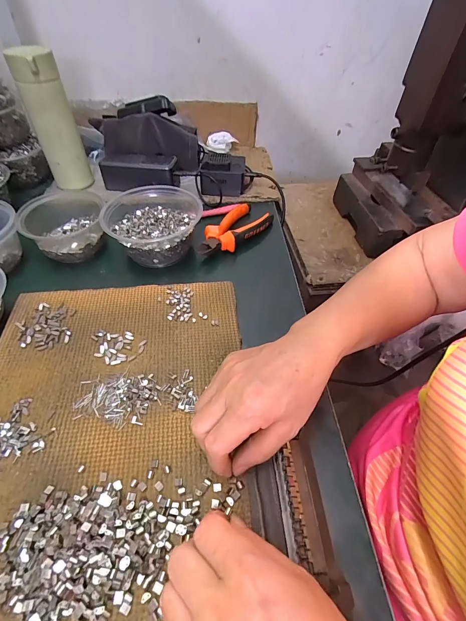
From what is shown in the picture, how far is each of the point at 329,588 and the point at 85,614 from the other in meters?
0.160

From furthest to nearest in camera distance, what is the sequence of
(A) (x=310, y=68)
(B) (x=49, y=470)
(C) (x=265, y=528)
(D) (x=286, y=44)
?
(A) (x=310, y=68)
(D) (x=286, y=44)
(B) (x=49, y=470)
(C) (x=265, y=528)

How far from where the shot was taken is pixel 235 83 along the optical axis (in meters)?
0.635

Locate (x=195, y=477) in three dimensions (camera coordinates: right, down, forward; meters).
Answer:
(-0.031, 0.139, 0.260)

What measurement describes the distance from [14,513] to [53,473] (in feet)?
0.112

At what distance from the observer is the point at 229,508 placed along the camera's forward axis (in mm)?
244

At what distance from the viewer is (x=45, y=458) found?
0.882 feet

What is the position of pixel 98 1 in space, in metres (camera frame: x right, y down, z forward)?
(-0.218, -0.501, 0.506)

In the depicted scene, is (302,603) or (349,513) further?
(349,513)

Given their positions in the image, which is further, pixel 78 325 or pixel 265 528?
pixel 78 325

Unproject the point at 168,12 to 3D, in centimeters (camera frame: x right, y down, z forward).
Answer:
(-10.9, -50.1, 52.3)

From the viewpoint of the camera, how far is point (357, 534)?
241mm

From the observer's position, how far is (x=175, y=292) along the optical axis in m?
0.395

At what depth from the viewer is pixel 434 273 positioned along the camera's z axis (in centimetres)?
31.0

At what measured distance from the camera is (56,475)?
10.26 inches

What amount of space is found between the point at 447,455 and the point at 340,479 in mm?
93

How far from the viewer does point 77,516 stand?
0.234 metres

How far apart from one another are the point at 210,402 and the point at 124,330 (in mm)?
161

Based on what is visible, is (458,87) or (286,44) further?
(286,44)

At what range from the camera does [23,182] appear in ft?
1.829

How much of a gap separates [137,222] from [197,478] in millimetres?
351

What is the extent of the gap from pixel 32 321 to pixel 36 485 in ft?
0.597

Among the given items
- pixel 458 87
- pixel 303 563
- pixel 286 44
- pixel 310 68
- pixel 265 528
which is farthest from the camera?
pixel 310 68
